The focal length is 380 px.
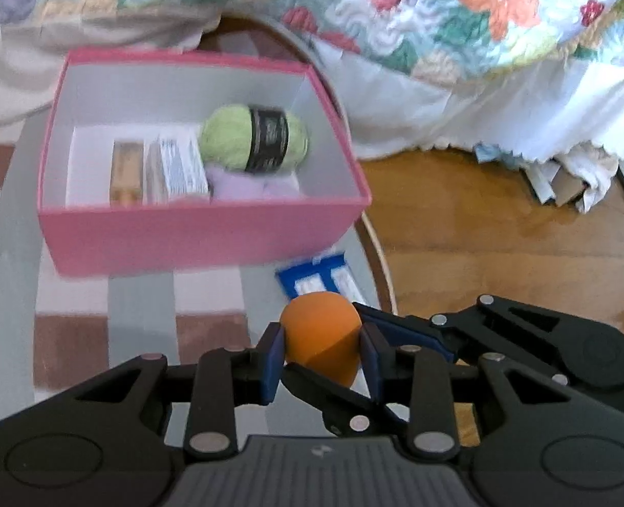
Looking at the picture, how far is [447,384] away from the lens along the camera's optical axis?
80mm

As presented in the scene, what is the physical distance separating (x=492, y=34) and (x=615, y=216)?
45.70 inches

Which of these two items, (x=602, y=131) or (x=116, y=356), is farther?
(x=602, y=131)

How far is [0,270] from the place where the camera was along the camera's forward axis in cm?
26.8

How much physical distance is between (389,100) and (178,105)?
0.266m

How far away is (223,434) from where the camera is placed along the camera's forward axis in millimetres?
65

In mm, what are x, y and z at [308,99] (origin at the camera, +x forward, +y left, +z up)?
(427, 5, 182)

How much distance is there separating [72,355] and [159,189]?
0.581ft

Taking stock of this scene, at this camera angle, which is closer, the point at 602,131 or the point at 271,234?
the point at 271,234

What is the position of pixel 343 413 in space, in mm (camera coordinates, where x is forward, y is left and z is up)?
(121, -11, -54)

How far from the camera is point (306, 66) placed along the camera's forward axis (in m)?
0.415

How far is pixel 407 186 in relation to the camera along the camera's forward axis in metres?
0.574

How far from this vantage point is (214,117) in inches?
15.17

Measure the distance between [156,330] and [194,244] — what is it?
0.280 ft

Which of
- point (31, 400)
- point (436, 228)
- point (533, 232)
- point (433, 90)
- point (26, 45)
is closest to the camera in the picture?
point (31, 400)

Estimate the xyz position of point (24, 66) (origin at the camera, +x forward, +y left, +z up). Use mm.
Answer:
(309, 336, 214)

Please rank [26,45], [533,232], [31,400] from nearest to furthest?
[31,400] → [26,45] → [533,232]

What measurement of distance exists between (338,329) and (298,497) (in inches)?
3.73

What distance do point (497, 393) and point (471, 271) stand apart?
1.664 ft

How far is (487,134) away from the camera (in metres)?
0.637

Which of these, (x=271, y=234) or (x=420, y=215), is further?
(x=420, y=215)

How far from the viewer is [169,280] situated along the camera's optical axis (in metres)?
0.343

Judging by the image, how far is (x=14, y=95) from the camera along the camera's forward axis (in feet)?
1.051
